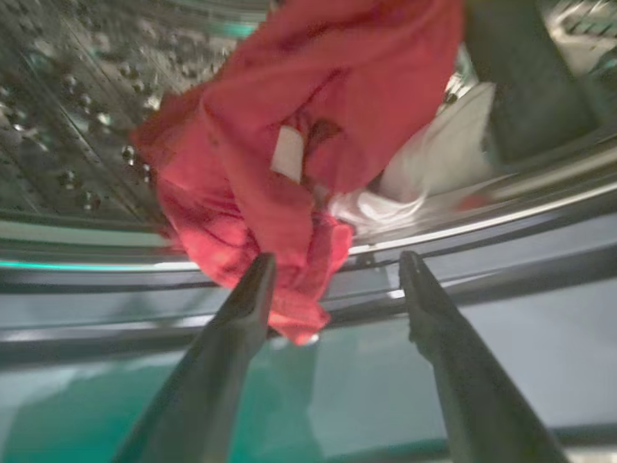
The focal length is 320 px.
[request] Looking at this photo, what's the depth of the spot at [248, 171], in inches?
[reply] Roughly 5.2 in
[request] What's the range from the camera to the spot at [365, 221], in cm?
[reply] Roughly 14.8 cm
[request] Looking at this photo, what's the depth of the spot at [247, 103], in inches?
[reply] Roughly 5.3 in
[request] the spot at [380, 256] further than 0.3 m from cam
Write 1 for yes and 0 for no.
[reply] 0
